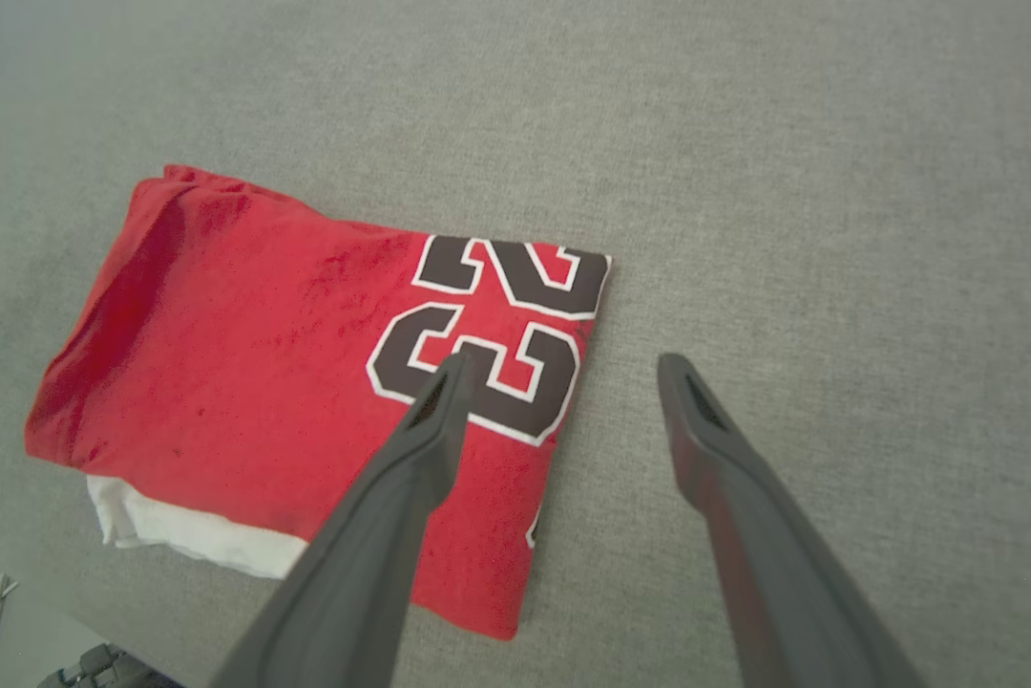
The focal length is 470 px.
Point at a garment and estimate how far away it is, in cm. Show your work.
Position in the image: (237, 364)
Edge pixels: (260, 573), (349, 222)
Apparent size = sqrt((349 - 260)^2 + (573 - 222)^2) = 362 px
Actual size ≈ 14.9 cm
Distance from the camera = focal length * actual size / apparent size = 470 * 14.9 / 362 = 19.3 cm
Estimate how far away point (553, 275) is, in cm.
18.8
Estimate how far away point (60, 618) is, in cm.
21.2
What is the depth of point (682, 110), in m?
0.235
